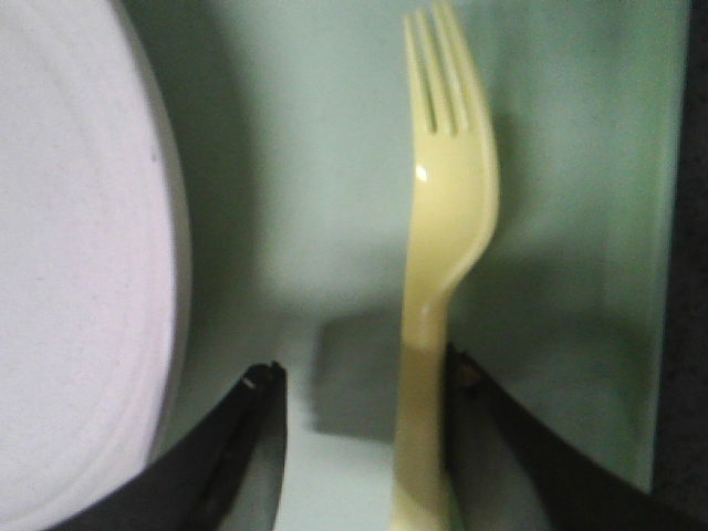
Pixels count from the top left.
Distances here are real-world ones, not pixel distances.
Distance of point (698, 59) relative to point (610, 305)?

5.2 centimeters

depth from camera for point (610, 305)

11.5 centimeters

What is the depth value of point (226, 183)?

13.6 centimeters

